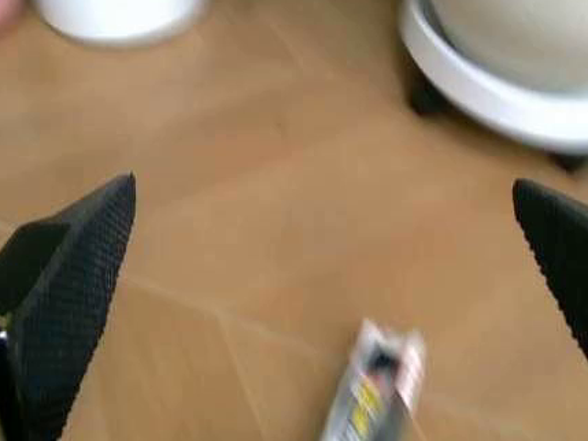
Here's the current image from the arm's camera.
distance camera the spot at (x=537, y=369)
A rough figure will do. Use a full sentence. The spot at (x=537, y=369) lies at roughly 0.50 m from the camera.
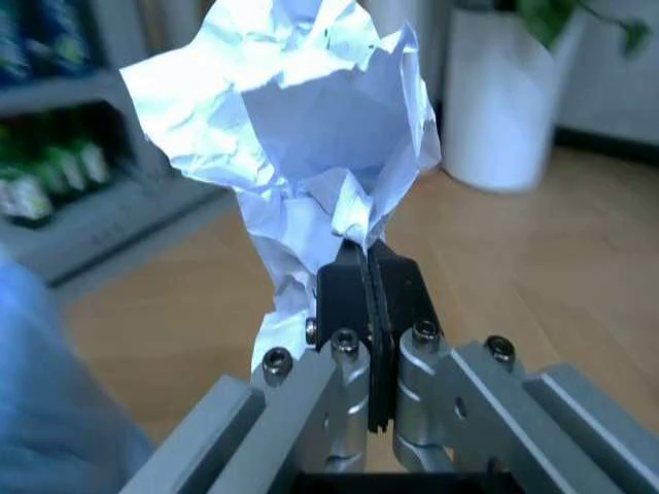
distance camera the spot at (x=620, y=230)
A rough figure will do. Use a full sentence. The spot at (x=620, y=230) lies at roughly 0.91 m from the camera.
